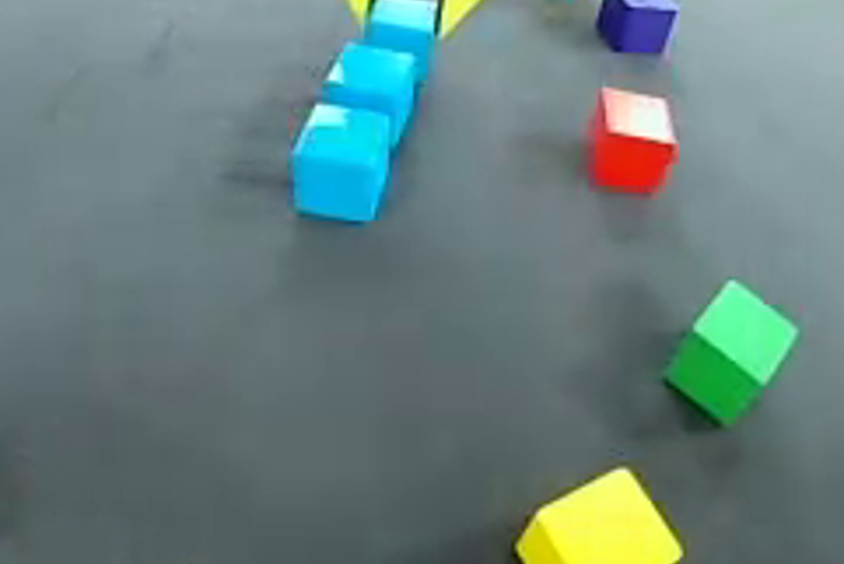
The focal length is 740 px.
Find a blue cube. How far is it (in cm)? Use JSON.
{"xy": [344, 145], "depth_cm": 25.8}
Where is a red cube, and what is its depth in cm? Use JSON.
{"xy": [632, 131], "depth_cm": 28.3}
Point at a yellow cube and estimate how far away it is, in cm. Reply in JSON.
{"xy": [593, 541], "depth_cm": 18.3}
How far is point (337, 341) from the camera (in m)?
0.24
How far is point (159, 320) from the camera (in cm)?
24.0
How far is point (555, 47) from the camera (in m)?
0.36
